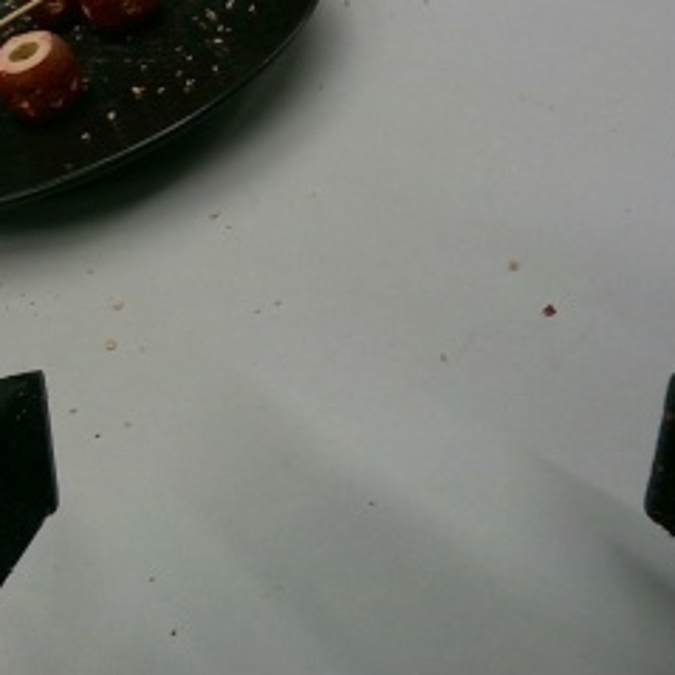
How wide is the cored red fruit at <38, 80> from the gripper's point of view, in centimeters? -> 2.9 cm
